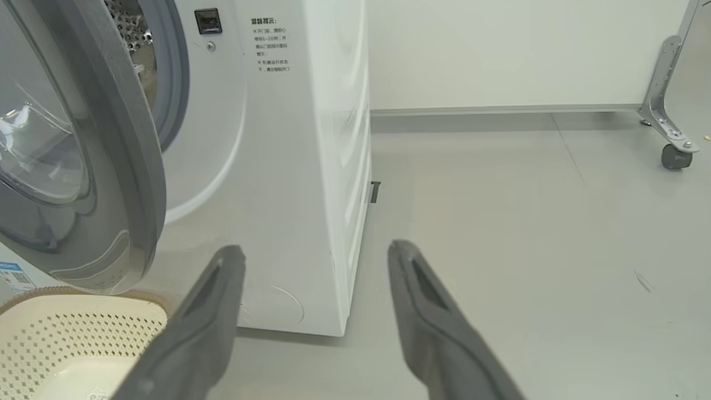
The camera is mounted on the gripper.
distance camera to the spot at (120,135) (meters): 0.261
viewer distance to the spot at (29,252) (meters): 0.439
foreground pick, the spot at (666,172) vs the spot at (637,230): spot at (637,230)
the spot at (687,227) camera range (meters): 0.806
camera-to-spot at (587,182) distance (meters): 0.927
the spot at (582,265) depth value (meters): 0.745
